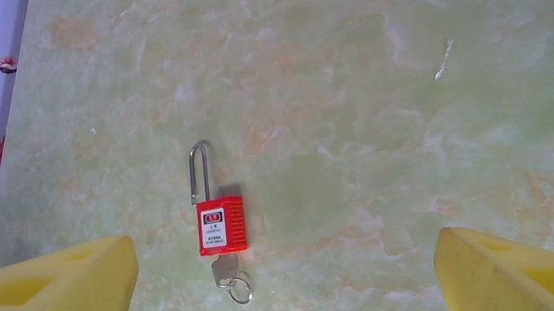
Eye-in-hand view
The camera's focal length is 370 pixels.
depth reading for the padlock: 31 centimeters
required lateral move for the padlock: left
